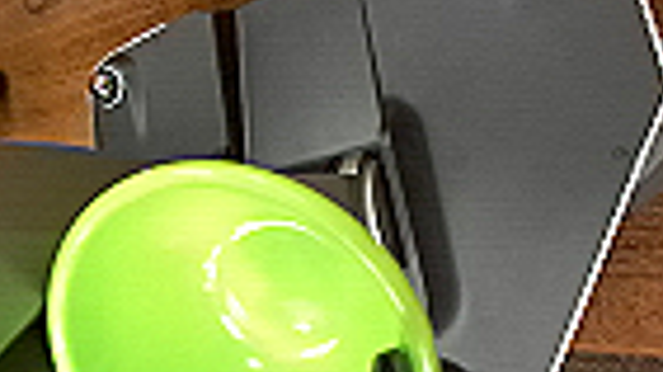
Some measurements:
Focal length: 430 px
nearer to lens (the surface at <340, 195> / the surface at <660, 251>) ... the surface at <340, 195>
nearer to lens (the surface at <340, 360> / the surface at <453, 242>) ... the surface at <340, 360>
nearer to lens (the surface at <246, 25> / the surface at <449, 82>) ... the surface at <449, 82>
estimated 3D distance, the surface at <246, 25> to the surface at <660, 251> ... 59.7 centimeters
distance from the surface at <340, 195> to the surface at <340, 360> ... 15.3 centimeters
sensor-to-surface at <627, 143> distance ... 32.5 centimeters
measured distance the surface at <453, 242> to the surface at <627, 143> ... 15.7 centimeters
